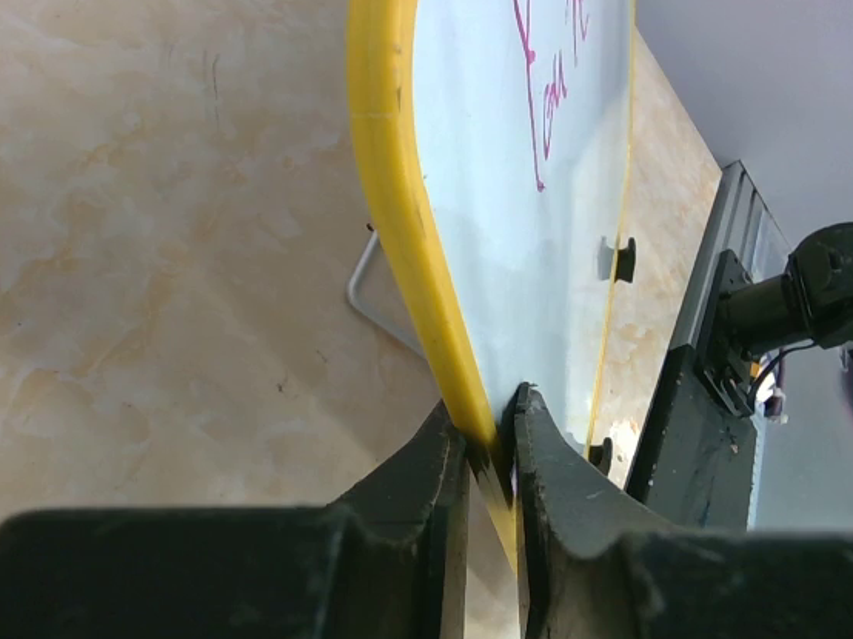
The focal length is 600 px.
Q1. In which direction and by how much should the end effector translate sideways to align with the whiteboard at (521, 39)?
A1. Estimate: 0.005 m to the right.

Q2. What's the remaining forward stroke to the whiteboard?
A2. Approximately 0.038 m.

